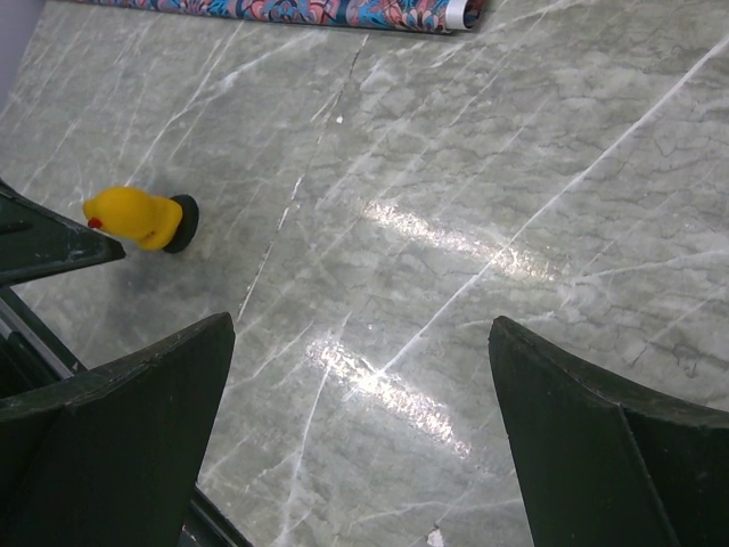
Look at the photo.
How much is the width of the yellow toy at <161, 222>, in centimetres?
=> Maybe 3.6 centimetres.
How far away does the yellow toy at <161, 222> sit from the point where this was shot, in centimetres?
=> Close to 32.2 centimetres.
